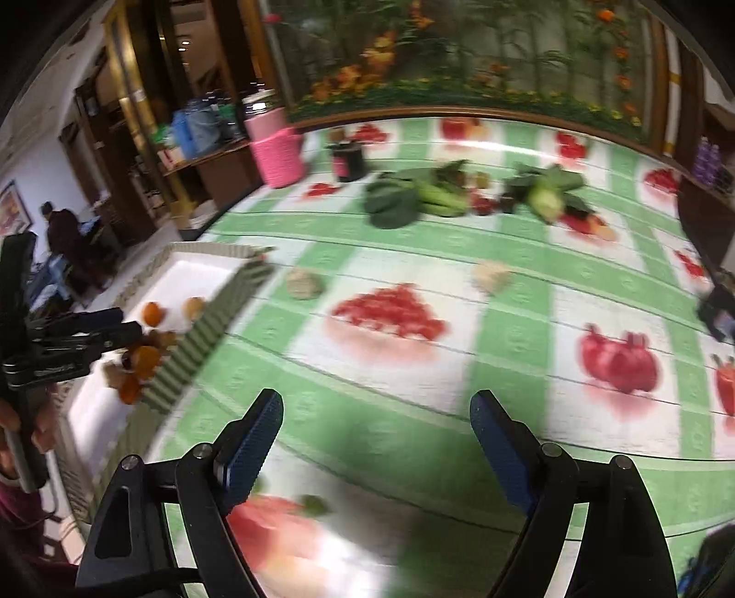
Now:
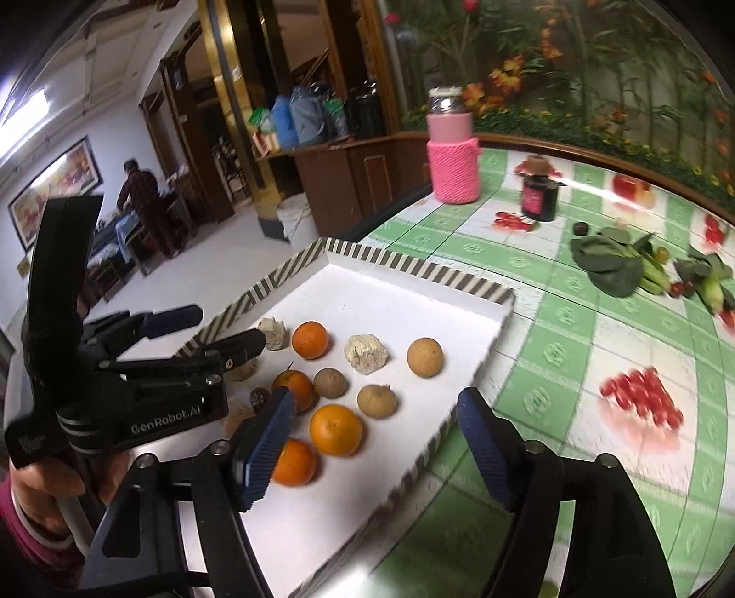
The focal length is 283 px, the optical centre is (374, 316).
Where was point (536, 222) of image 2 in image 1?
[344, 184]
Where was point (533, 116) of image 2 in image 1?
[411, 85]
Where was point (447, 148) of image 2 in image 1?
[263, 143]
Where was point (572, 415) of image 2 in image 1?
[294, 334]
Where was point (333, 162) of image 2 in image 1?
[230, 164]
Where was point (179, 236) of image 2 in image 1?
[110, 262]
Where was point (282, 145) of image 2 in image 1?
[185, 157]
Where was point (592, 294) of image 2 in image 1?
[363, 232]
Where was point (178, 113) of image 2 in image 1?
[95, 140]
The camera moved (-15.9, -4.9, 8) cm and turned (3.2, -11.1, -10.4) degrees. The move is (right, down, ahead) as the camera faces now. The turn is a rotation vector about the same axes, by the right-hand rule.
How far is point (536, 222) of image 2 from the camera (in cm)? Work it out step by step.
Match in image 1: (344, 184)
Lens distortion: too large to triangulate
Depth ~ 33.9 cm
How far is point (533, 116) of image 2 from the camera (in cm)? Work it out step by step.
Match in image 1: (411, 85)
Lens distortion: too large to triangulate
Depth ~ 82.6 cm
